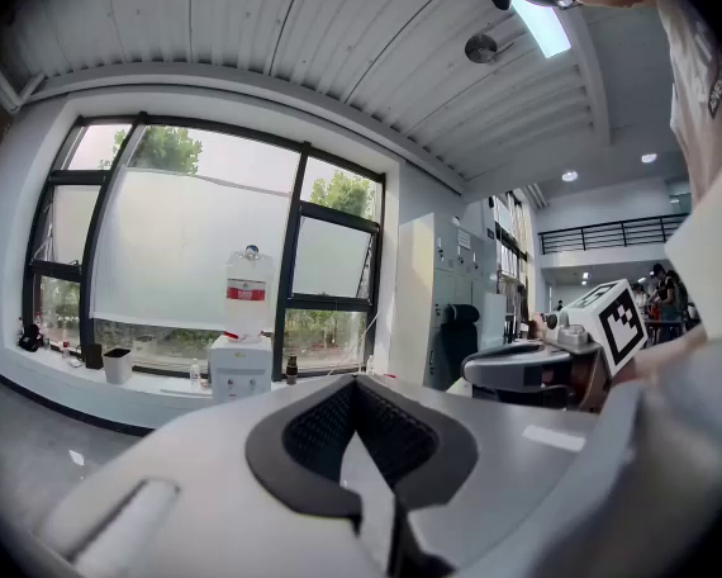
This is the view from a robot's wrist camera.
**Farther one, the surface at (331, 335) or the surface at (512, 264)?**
The surface at (512, 264)

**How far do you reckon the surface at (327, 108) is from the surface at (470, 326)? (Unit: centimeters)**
229 centimetres

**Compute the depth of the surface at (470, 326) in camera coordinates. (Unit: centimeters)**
151 centimetres

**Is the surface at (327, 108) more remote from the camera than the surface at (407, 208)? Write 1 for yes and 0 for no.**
0

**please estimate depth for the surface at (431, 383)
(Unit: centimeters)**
137 centimetres

